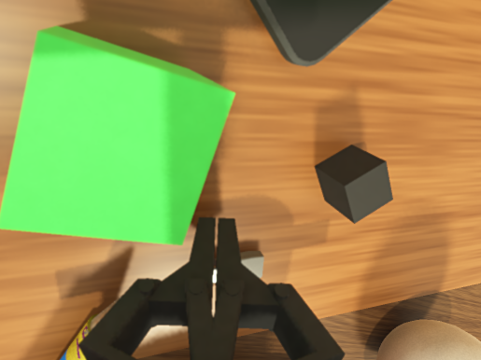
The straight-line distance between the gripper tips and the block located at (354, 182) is 57 millimeters.
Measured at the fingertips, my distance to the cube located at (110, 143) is 72 millimeters.
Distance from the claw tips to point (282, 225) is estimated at 37 millimeters.
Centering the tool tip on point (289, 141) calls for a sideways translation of 29 millimeters right.
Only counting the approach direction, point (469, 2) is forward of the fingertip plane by 73 millimeters.
